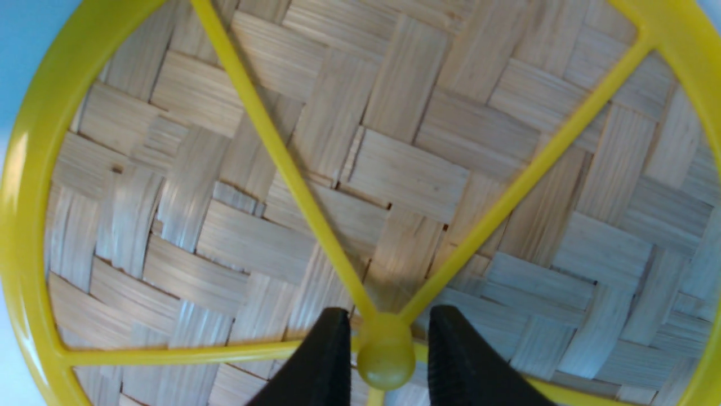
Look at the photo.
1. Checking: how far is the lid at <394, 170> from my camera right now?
Approximately 12.8 centimeters.
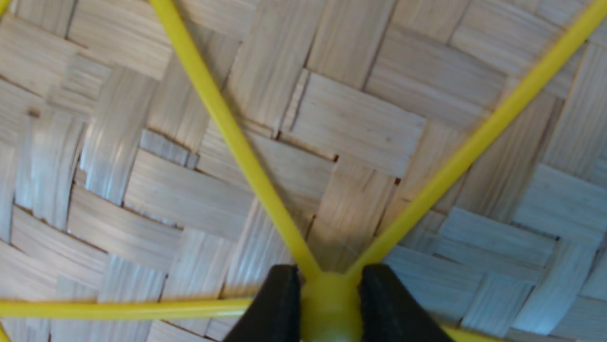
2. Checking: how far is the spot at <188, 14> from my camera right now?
Approximately 11.9 centimeters.
